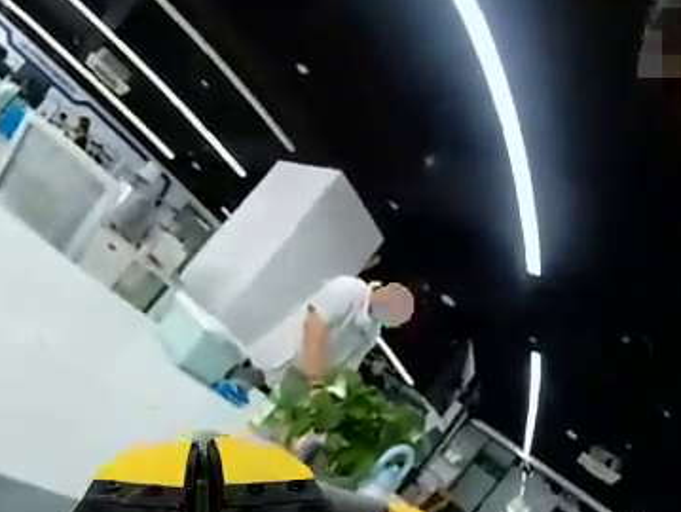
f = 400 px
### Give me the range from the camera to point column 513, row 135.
200.9 cm

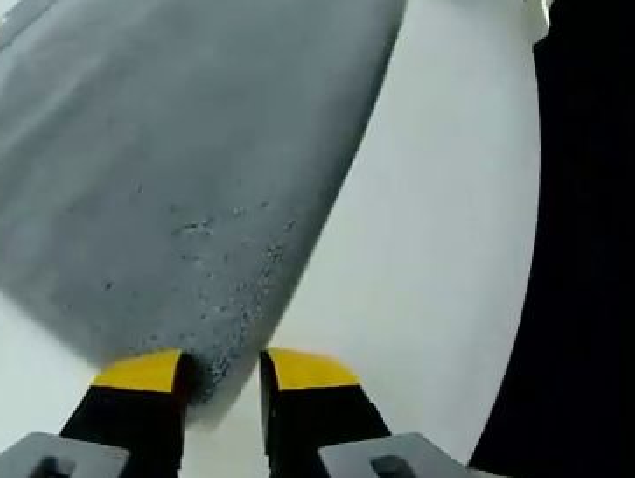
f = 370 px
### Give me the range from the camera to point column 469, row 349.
13.9 cm

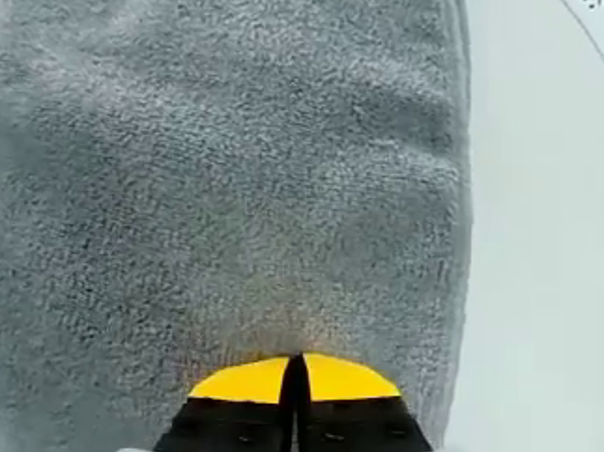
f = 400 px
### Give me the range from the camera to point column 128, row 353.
10.9 cm

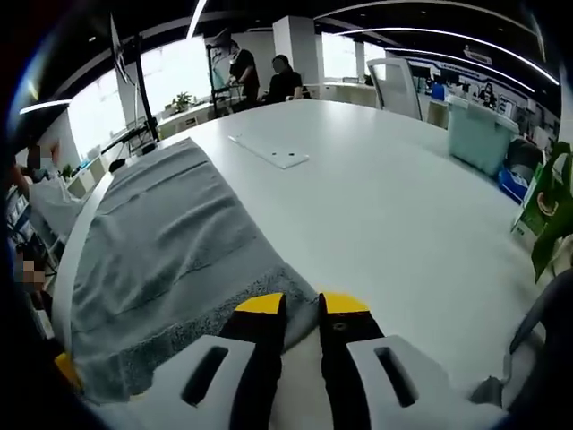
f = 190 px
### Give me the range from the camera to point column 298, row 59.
320.8 cm

